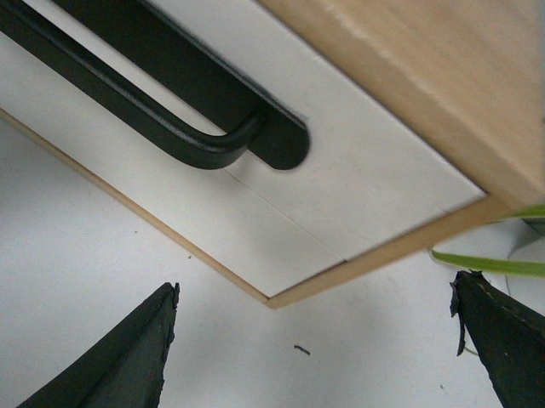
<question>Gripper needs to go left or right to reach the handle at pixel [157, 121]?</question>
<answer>left</answer>
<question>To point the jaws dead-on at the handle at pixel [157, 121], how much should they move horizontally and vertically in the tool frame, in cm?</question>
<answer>left: 4.6 cm / up: 3.9 cm</answer>
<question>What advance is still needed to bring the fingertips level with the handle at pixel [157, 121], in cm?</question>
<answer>3.4 cm</answer>
